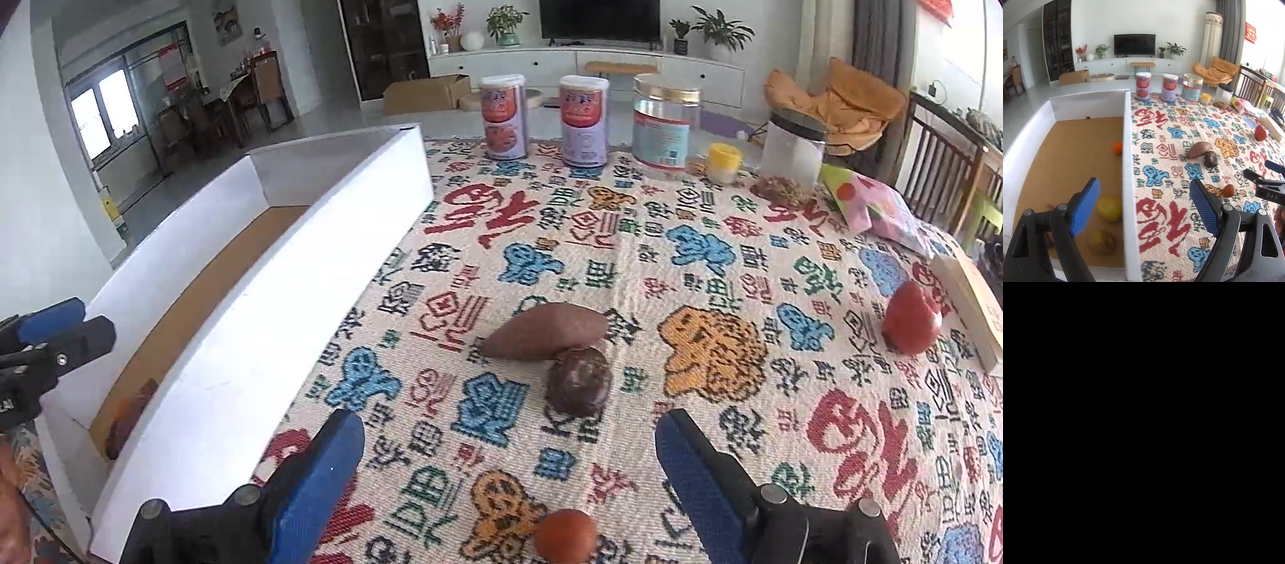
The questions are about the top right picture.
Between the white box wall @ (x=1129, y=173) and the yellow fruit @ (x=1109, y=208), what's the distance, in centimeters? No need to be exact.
Best guess: 7 centimeters.

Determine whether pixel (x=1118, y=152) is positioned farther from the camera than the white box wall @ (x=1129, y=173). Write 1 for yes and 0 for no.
1

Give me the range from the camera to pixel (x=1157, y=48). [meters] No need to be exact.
Estimated at 2.36 meters.

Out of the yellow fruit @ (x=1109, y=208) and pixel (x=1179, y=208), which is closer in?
Closer: the yellow fruit @ (x=1109, y=208)

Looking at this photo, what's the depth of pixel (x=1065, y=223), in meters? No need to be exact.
0.06 meters from the camera.

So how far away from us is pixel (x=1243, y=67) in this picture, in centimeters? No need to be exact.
It's 167 centimeters away.

